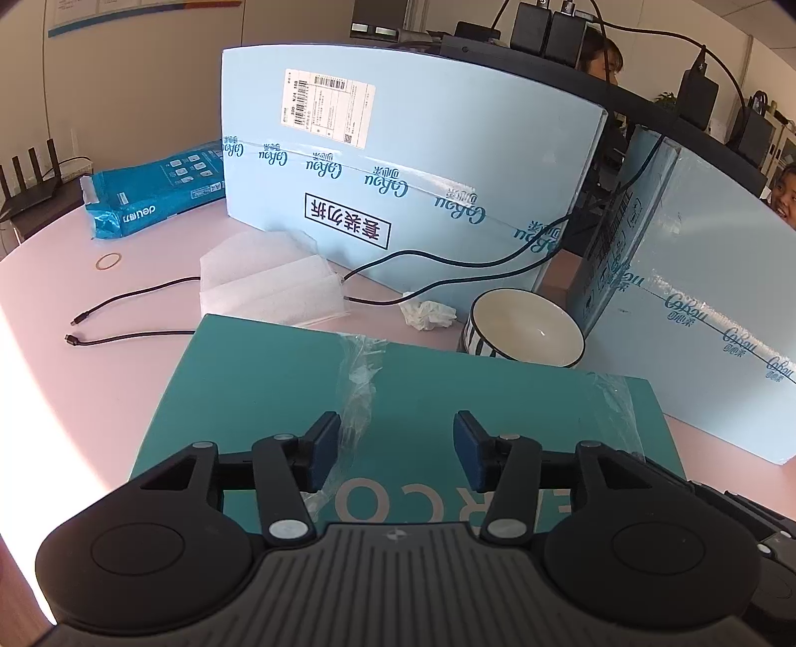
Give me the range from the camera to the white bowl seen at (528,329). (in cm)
About 35.0 cm.

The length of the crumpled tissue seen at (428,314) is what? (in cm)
About 5.7 cm.

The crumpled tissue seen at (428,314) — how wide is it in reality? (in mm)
About 32 mm.

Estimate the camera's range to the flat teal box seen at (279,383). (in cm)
About 17.0 cm.

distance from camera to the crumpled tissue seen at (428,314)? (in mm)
About 387 mm.

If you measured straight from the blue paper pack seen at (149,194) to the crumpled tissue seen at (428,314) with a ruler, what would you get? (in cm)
About 49.0 cm.

